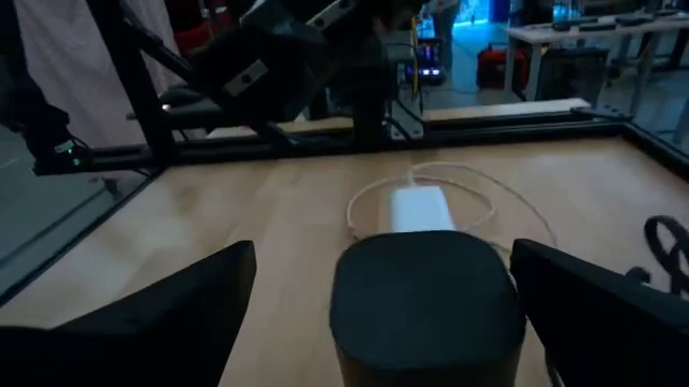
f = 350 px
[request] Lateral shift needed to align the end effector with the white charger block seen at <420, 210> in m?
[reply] 0.020 m right
